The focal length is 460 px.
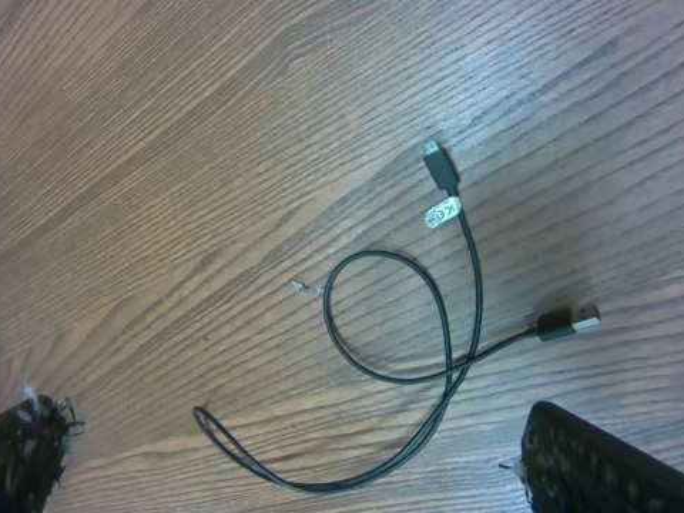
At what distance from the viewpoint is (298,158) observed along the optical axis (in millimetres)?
297

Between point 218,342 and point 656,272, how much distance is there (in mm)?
273

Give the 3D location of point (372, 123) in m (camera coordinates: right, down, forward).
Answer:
(0.018, -0.080, 0.279)

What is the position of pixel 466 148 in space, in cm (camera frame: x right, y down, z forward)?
(6.9, -6.0, 26.6)

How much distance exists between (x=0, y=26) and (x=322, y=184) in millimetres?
314

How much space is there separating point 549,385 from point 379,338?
10.0cm

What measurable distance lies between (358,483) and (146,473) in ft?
0.636

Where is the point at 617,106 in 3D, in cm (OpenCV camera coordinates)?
(13.7, -7.5, 24.2)

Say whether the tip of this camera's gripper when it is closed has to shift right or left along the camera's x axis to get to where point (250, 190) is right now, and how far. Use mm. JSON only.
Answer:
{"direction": "left", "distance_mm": 54}

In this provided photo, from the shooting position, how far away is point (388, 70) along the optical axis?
27.1 cm

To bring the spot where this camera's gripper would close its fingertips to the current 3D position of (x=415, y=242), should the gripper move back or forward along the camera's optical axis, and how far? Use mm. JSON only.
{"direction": "forward", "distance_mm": 189}

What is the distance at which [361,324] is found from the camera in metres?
0.303

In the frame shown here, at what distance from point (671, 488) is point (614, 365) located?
0.225m

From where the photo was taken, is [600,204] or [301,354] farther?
[301,354]

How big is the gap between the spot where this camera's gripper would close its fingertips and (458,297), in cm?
20.2

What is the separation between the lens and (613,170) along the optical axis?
24.7cm

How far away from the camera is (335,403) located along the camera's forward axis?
0.318 meters

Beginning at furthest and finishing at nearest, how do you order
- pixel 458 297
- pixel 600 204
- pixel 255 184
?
pixel 255 184 → pixel 458 297 → pixel 600 204

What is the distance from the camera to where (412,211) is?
0.281m

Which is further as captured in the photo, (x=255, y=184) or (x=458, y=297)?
(x=255, y=184)

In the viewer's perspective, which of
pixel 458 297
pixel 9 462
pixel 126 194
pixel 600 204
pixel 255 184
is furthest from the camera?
pixel 126 194

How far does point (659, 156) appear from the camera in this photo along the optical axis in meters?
0.240

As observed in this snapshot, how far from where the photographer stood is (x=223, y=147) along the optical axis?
1.023 feet

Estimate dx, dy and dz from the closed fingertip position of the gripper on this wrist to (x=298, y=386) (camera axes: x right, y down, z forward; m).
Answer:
(-0.022, 0.057, 0.230)

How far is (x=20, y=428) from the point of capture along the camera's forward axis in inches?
2.87

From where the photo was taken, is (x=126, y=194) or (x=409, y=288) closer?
(x=409, y=288)

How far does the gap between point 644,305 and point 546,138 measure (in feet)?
0.330
